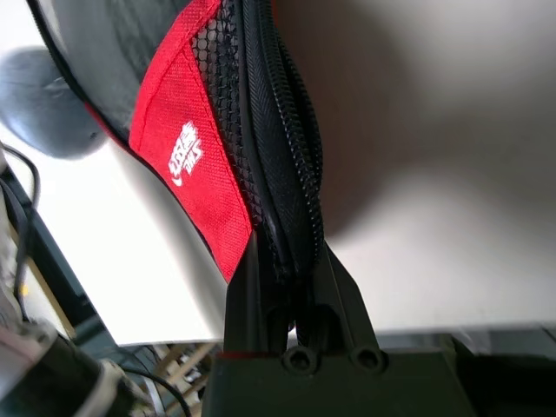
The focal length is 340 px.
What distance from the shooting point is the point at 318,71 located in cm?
17.1

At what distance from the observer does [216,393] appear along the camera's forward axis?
0.057 meters

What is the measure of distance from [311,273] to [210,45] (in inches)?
2.83

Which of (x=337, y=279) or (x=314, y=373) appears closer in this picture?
(x=314, y=373)

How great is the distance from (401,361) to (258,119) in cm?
6.5

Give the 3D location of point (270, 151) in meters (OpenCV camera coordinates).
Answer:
(-0.001, -0.015, 0.090)

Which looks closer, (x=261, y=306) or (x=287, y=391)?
(x=287, y=391)

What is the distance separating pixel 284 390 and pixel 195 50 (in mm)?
95

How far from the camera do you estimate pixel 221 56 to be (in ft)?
0.325

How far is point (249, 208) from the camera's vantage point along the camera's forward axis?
0.358 feet

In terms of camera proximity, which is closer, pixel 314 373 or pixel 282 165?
pixel 314 373

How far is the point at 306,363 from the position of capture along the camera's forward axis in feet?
0.208

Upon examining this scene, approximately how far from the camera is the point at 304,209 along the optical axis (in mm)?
91

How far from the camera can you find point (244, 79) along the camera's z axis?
0.093 m

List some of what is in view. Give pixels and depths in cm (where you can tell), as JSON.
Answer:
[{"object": "case", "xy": [208, 148], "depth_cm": 11.4}, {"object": "zipper", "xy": [283, 131], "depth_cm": 8.9}, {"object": "pale counter", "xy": [433, 131]}]

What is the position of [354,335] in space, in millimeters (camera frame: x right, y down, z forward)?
(19, 29, 78)

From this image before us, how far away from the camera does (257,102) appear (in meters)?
0.090
